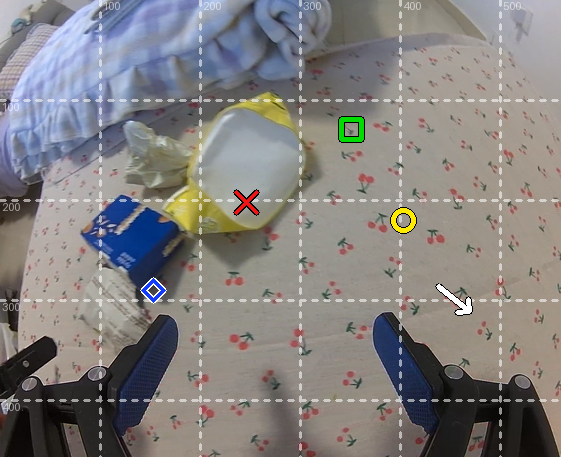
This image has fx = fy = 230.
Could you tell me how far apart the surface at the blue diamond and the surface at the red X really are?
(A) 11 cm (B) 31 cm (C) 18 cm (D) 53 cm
(A)
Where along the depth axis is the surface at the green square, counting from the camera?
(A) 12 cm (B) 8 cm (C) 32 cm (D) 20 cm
(D)
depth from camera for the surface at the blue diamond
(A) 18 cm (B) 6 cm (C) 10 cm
(A)
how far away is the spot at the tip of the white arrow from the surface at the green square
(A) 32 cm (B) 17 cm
(B)
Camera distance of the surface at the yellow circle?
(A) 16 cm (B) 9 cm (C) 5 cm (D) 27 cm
(A)
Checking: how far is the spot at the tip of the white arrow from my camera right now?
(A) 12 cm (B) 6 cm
(A)
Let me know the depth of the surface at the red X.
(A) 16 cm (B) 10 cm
(A)
